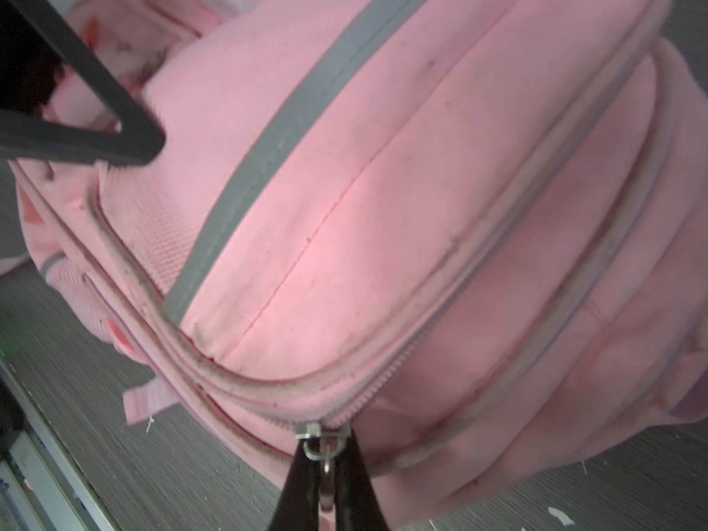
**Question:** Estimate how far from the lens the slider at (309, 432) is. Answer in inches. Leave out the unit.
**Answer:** 3.2

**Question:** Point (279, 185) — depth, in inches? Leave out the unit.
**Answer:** 3.4

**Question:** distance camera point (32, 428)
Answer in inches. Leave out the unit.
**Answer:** 10.3

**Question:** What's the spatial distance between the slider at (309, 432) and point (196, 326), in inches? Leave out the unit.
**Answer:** 1.8

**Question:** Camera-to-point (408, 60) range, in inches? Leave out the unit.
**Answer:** 3.4

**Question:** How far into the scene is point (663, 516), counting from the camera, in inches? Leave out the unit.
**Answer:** 6.9

